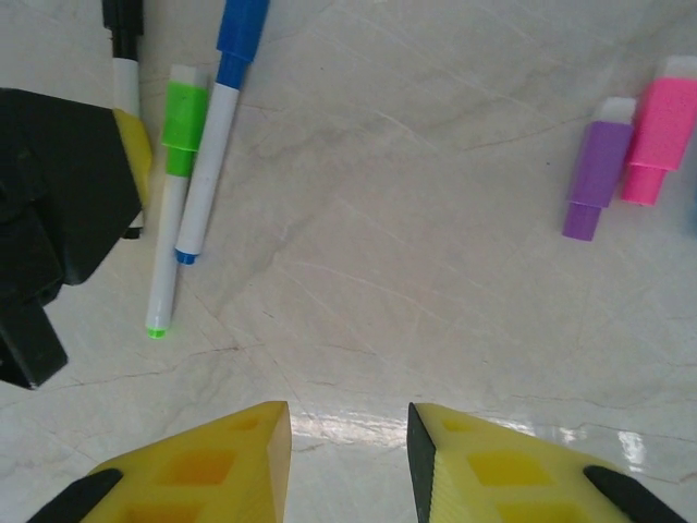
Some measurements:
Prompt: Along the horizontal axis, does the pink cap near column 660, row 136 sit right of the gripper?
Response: yes

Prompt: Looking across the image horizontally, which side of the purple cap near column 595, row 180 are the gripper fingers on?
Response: left

